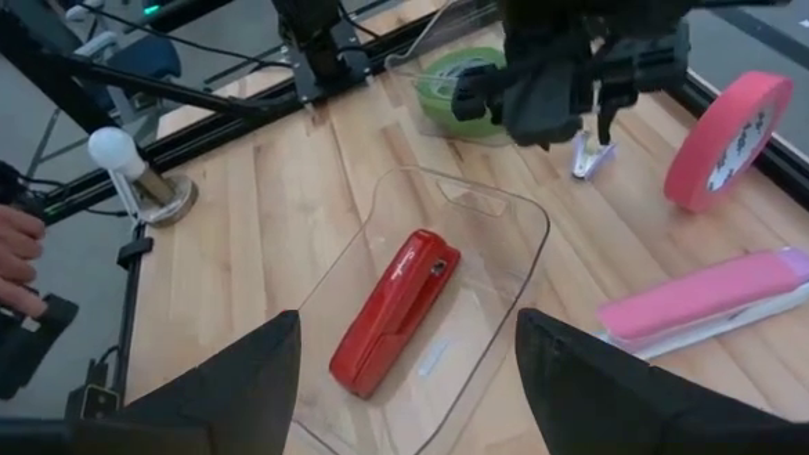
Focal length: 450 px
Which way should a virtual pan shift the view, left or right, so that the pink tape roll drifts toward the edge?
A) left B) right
A
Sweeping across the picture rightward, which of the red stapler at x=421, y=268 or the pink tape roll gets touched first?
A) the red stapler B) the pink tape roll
A
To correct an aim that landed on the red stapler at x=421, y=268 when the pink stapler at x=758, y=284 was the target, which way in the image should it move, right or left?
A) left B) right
B
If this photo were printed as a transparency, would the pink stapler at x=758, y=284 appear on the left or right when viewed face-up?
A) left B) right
B
